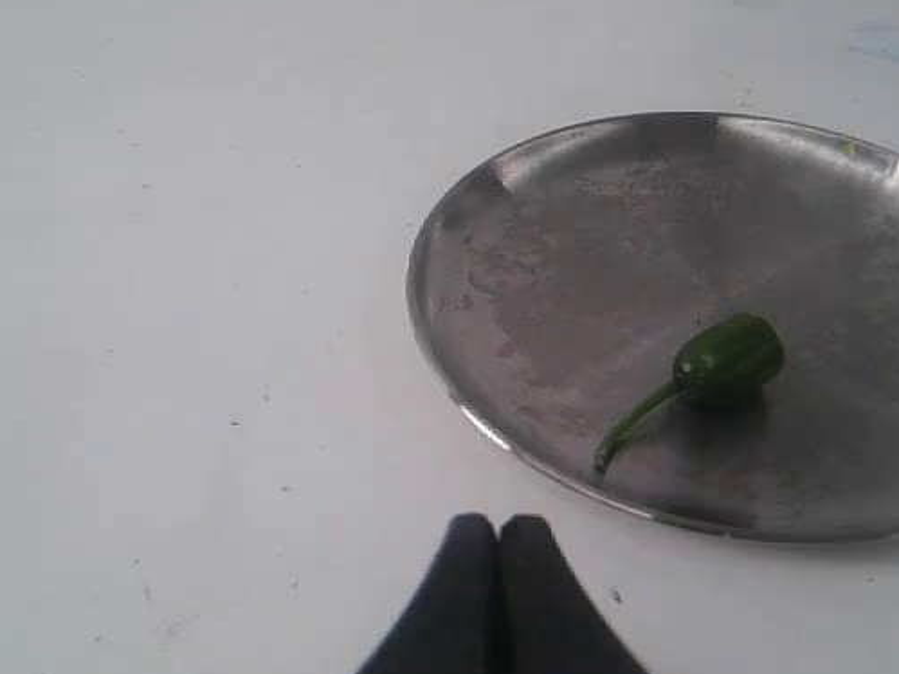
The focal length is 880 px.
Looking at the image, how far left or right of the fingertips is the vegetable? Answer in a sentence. The horizontal offset in the image from the tool tip to the vegetable is 8.4 centimetres right.
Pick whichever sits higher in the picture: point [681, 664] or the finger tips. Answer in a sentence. In the picture, the finger tips appear higher than point [681, 664].
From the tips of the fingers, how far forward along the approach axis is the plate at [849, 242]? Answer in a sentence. Counting only the direction the gripper points, the plate is ahead of the jaw tips by 27.6 centimetres.
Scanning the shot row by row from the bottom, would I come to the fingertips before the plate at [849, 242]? Yes.
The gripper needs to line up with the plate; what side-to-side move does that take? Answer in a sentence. The TCP must translate sideways to align with the plate, by 15.6 centimetres right.
